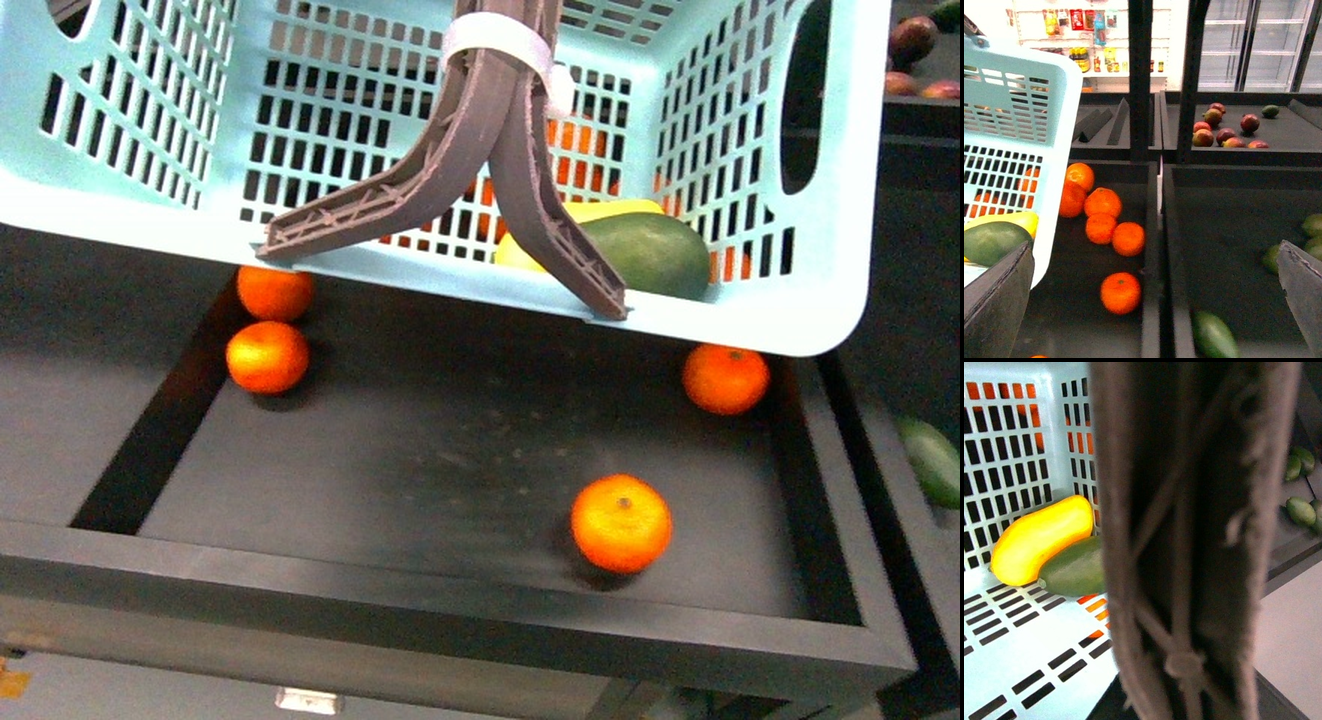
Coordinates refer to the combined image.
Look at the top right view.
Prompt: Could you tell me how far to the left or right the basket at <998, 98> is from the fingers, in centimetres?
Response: 19.1 cm left

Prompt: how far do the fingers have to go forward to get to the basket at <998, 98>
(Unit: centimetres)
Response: 35.3 cm

